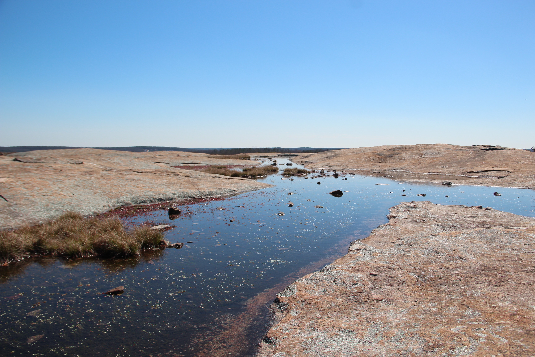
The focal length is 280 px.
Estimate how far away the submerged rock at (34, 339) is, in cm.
531.2
